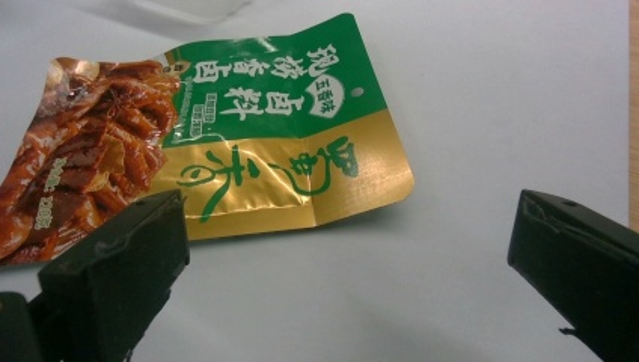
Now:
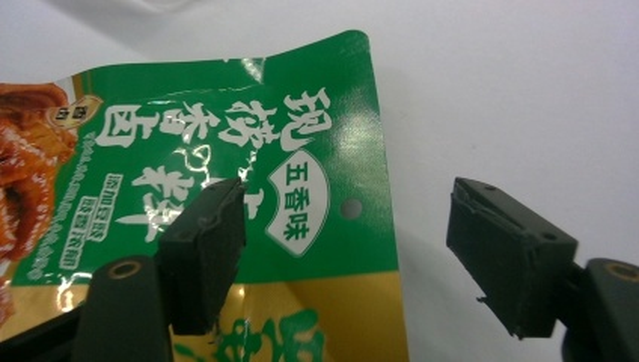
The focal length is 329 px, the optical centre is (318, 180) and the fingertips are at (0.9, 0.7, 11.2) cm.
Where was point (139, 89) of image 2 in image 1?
[213, 54]
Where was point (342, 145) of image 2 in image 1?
[347, 68]
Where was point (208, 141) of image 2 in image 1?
[265, 75]
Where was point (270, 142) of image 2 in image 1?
[302, 74]
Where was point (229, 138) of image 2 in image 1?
[277, 73]
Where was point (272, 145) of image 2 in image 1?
[303, 76]
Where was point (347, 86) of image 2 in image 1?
[345, 42]
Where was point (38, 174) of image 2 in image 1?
[159, 99]
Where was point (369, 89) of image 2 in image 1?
[359, 41]
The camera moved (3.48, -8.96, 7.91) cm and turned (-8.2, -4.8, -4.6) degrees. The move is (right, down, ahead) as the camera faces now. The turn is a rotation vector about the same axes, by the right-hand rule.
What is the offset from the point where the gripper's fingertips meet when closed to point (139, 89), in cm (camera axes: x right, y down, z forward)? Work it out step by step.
In image 1: (213, 54)
Lens distortion: small
With the camera's turn undone = (213, 54) rotated by (8.2, 4.8, 4.6) degrees = (249, -7)
Parallax in x = 249 - 139 = 110 px
Pixels from centre = 249 - 318 = -69 px
Depth = (focal length × move right - pixels from centre × move ahead) / parallax = (329 × 3.48 - (-69) × 7.91) / 110 = (1144.92 - (-545.79)) / 110 = 1690.71 / 110 = 15.4 cm
Right of the camera = (x - centre x) × depth / focal length = (139 - 318) × 15.4 / 329 = -8.4 cm
Down from the camera = (y - centre y) × depth / focal length = (89 - 180) × 15.4 / 329 = -4.3 cm
Offset = (right, down, depth) - fingertips = (-8.4, -4.3, 15.4) - (0.9, 0.7, 11.2) = (-9.3, -5.0, 4.2) cm
Between the fingers? no
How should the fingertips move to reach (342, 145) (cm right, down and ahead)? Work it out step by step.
In image 1: (347, 68)
Lens distortion: small
With the camera's turn undone = (347, 68) rotated by (8.2, 4.8, 4.6) degrees = (389, 15)
Parallax in y = 15 - 145 = -130 px
Pixels from centre = 15 - 180 = -165 px
Depth = (focal length × move down - pixels from centre × move ahead) / parallax = (329 × (-8.96) - (-165) × 7.91) / (-130) = (-2947.84 - (-1305.15)) / (-130) = -1642.69 / (-130) = 12.6 cm
Right of the camera = (x - centre x) × depth / focal length = (342 - 318) × 12.6 / 329 = 0.9 cm
Down from the camera = (y - centre y) × depth / focal length = (145 - 180) × 12.6 / 329 = -1.3 cm
Offset = (right, down, depth) - fingertips = (0.9, -1.3, 12.6) - (0.9, 0.7, 11.2) = (0.0, -2.0, 1.4) cm
Between the fingers? no
